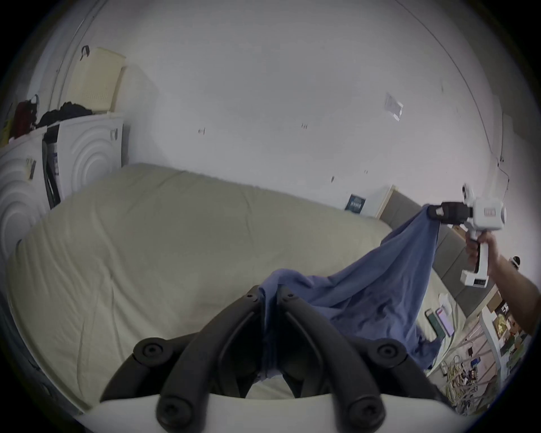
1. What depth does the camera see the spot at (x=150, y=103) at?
0.716 meters.
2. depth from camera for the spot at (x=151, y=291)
0.251 meters.
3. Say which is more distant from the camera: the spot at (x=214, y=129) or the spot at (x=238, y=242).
The spot at (x=214, y=129).
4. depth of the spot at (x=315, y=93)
0.824 meters.
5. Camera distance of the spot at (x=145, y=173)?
0.699 meters.
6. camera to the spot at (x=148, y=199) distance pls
0.514 meters.
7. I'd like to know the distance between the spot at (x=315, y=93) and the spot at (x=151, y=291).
1.247 meters.
